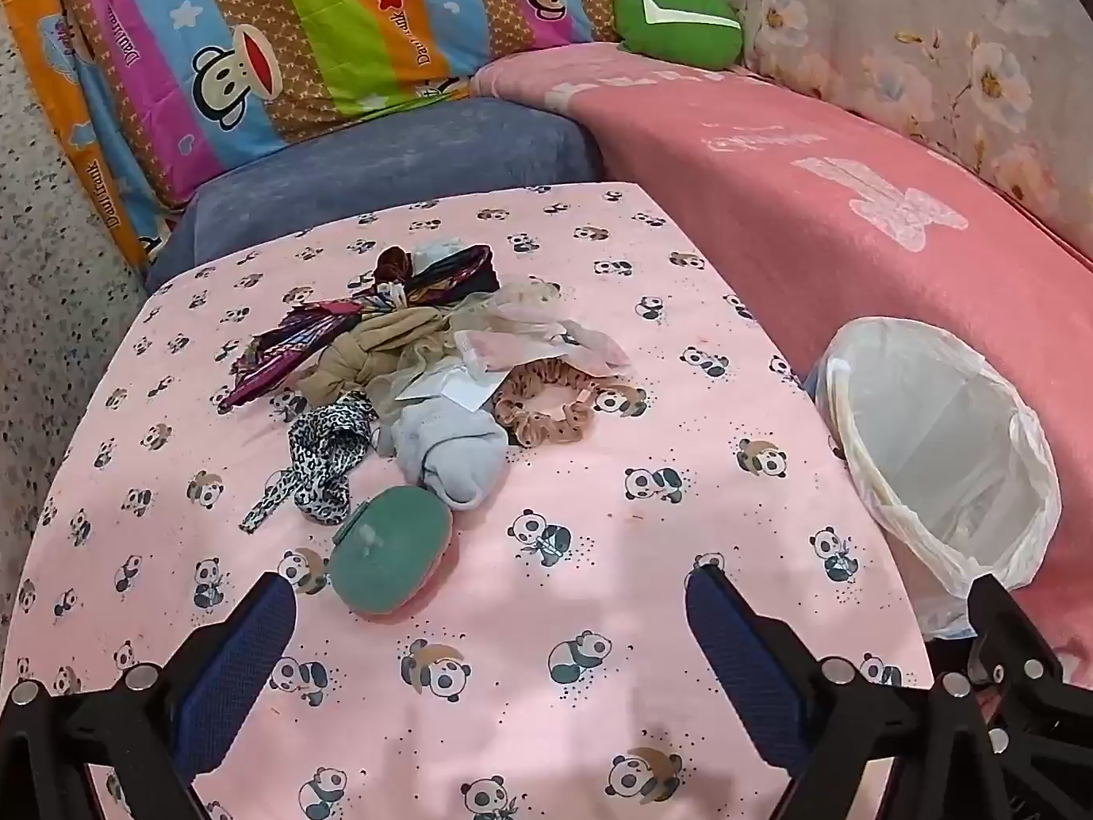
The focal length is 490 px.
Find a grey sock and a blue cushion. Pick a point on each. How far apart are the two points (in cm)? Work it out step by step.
Grey sock: at (454, 462), depth ≈ 26.2 cm
Blue cushion: at (391, 161), depth ≈ 72.1 cm
Difference in the image plane ≈ 48.9 cm
Depth difference = 72.1 − 26.2 = 45.9 cm
Straight-line distance = √(difference in the image plane² + depth difference²) = √(48.9² + 45.9²) = 67.1 cm
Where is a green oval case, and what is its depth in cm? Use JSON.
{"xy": [391, 549], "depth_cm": 23.4}
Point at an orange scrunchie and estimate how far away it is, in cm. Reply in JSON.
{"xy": [550, 407], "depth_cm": 32.5}
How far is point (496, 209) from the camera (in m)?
0.52
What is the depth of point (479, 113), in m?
0.87
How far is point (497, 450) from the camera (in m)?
0.28
